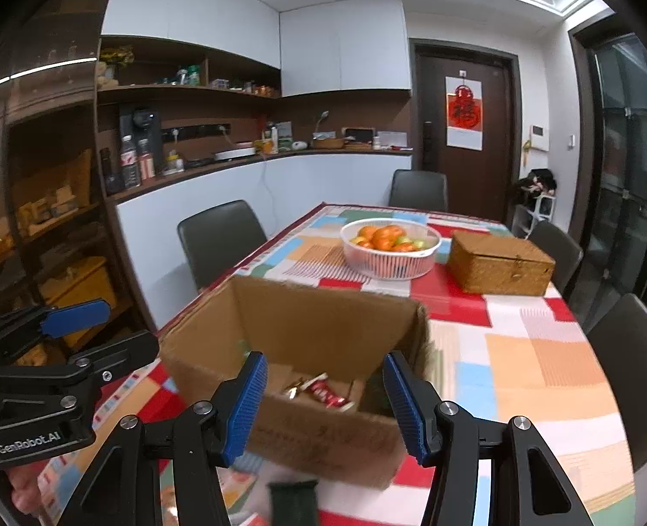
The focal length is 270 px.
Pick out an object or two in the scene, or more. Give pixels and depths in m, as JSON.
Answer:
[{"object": "dark green pouch", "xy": [296, 512], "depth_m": 0.167}]

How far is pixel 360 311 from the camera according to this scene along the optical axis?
0.907 feet

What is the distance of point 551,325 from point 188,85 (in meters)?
1.814

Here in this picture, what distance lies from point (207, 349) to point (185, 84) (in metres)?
1.578

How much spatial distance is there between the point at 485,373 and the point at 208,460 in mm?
402

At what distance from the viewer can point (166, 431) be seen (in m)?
0.064

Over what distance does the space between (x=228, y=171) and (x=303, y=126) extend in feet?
3.968

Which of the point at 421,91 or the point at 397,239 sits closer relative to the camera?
the point at 397,239

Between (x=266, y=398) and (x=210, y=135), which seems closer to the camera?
(x=266, y=398)

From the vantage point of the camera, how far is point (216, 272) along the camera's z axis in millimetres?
898

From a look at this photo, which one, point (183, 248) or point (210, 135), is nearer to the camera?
point (183, 248)

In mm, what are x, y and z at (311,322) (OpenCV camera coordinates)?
(-14, 70, 306)

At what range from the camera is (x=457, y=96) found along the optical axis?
1799mm

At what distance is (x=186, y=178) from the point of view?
3.433ft

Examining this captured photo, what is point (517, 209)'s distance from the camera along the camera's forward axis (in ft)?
6.003

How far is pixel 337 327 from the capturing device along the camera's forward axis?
0.968ft

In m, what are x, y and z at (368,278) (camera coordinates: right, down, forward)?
(0.103, 0.036, 0.599)

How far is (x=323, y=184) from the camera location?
210.1cm
